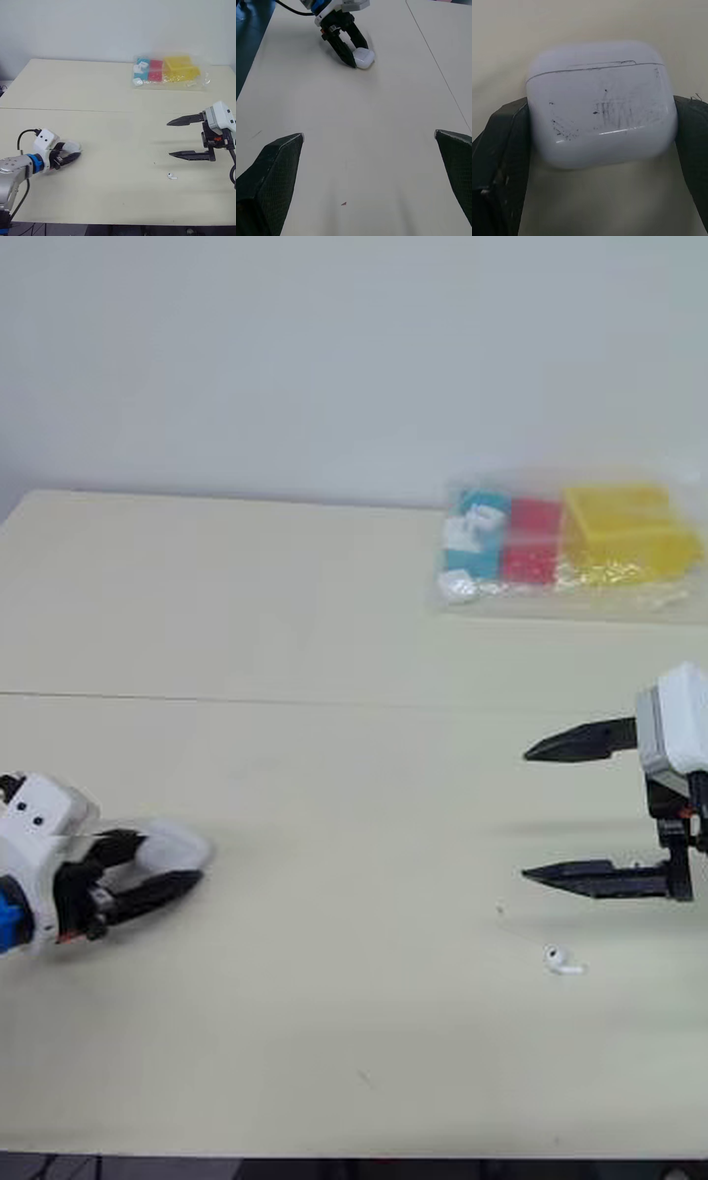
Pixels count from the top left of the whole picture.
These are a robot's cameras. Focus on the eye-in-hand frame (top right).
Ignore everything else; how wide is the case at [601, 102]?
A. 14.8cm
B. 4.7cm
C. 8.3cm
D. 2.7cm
B.
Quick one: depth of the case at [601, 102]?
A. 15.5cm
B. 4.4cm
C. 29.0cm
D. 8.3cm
D.
